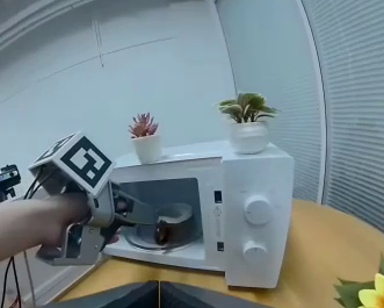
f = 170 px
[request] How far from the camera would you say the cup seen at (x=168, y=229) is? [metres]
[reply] Around 0.354 m
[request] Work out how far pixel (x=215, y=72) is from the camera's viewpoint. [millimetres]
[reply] Around 2043 mm
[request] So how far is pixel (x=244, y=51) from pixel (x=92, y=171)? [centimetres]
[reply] Around 176.8 cm
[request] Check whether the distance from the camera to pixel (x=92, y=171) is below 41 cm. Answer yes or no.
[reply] Yes
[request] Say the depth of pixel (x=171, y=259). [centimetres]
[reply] Around 33.7 cm
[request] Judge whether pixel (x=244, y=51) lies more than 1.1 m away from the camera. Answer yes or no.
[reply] Yes
